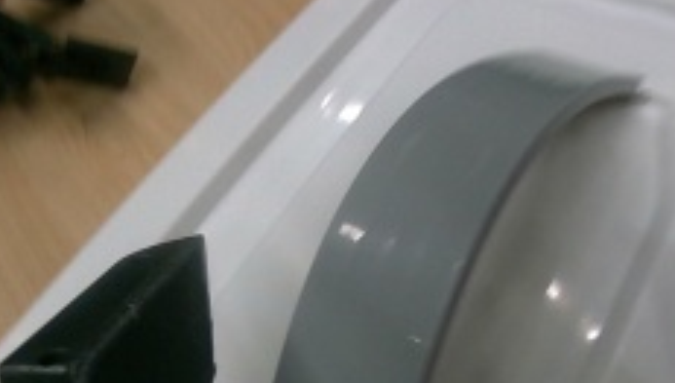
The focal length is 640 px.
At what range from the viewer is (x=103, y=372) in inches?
2.68

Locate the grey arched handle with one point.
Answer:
[416, 320]

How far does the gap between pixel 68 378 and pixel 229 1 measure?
1.246 ft

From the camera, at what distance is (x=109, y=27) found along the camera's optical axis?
1.389ft

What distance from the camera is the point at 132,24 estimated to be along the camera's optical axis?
1.381 ft

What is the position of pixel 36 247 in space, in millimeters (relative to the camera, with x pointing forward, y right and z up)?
(322, -146, -28)

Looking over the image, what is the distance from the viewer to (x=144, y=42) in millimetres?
408

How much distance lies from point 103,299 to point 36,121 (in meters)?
0.33

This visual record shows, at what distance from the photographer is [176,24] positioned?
0.41 metres

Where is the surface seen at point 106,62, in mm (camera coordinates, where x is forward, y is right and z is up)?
(354, -121, 67)

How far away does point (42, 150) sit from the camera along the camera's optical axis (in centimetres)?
36.2

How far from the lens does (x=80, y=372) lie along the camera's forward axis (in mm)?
64

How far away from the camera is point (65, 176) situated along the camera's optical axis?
1.138 ft
